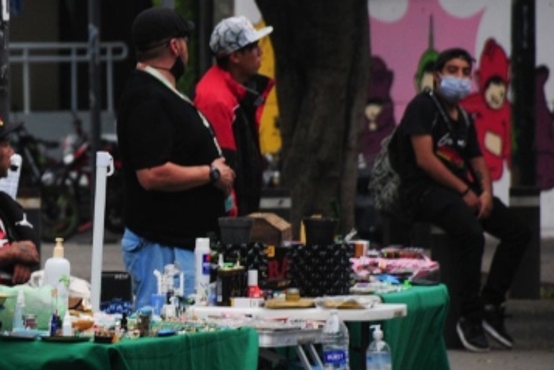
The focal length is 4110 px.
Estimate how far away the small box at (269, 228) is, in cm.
1723.4
